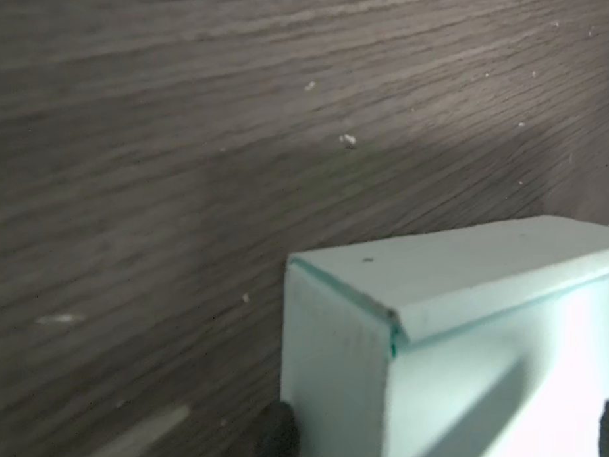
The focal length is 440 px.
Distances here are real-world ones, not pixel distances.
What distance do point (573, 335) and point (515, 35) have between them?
8.7cm

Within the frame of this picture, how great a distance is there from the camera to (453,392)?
8.0 cm

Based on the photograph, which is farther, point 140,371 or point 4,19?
point 140,371

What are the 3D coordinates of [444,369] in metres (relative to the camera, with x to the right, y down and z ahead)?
(0.025, 0.024, 0.078)

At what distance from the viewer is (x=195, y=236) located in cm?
9.6

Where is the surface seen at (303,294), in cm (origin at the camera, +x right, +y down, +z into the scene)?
(0.1, 1.2, 9.8)

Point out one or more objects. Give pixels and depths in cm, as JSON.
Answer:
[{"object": "box", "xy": [479, 413], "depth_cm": 8.4}]

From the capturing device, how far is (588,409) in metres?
0.105

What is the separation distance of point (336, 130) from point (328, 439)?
0.199 ft

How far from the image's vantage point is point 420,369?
7.5 centimetres

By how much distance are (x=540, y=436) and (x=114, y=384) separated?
0.088 metres

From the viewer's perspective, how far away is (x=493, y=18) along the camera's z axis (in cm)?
11.8

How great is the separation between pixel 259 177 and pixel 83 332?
0.038 metres

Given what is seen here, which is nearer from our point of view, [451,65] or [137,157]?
[137,157]

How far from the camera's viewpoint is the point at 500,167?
0.436ft

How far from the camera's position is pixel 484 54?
4.73 inches

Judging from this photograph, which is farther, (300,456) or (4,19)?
(300,456)

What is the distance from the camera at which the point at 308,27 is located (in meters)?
0.096
